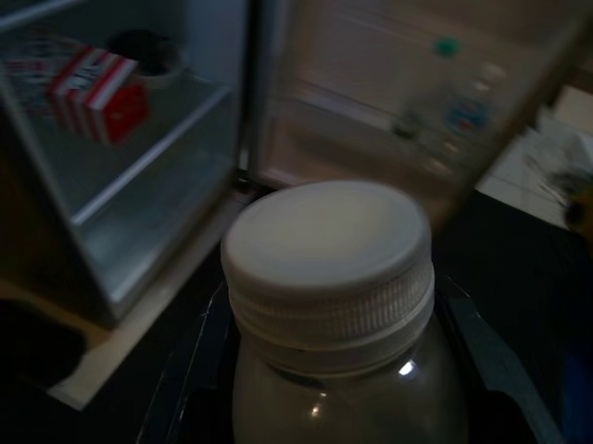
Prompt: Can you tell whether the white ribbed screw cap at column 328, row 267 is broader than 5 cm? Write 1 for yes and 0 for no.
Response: 0

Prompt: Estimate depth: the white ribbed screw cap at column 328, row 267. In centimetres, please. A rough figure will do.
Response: 6

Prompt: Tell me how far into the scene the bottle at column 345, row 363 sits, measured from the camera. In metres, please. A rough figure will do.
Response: 0.06

